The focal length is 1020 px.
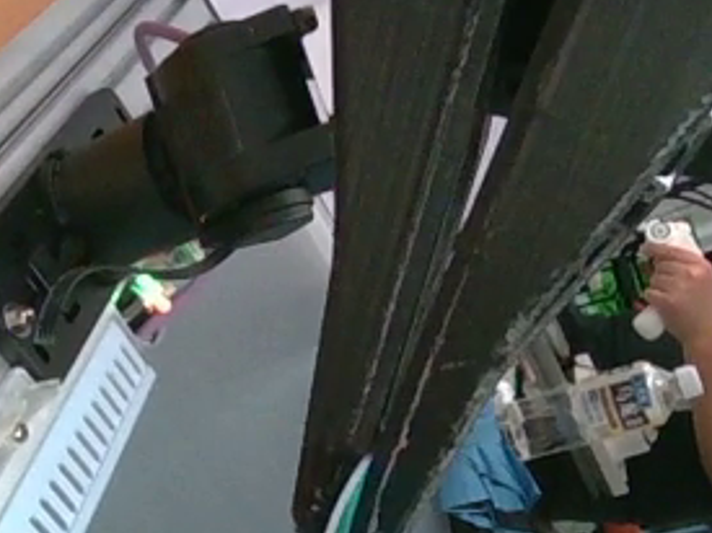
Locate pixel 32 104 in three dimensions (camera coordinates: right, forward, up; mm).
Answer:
(-163, 512, 80)

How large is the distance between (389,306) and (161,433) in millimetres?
413

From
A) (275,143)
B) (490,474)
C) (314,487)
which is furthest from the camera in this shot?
(490,474)

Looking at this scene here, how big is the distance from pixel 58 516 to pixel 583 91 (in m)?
0.359

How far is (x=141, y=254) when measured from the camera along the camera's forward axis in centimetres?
47.2

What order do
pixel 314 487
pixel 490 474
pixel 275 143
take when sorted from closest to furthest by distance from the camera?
pixel 314 487
pixel 275 143
pixel 490 474

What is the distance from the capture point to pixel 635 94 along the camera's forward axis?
0.103 m

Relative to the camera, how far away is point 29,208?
0.451 meters

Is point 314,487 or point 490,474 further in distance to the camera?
point 490,474

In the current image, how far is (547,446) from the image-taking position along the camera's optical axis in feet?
3.312

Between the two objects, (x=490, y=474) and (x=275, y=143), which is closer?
(x=275, y=143)

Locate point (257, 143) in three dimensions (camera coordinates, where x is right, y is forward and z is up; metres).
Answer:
(-0.040, 0.412, 0.048)

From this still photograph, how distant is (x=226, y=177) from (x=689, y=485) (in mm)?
1167

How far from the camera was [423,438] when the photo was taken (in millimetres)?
109

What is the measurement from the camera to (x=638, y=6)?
10.3cm

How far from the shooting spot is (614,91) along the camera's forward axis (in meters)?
0.103

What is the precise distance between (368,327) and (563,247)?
0.071ft

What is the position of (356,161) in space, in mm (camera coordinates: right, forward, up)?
(0, 109, 11)

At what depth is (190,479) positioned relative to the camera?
512 mm

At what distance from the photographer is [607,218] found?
0.105 m

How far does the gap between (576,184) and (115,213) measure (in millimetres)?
376

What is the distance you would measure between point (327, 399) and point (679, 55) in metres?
0.049
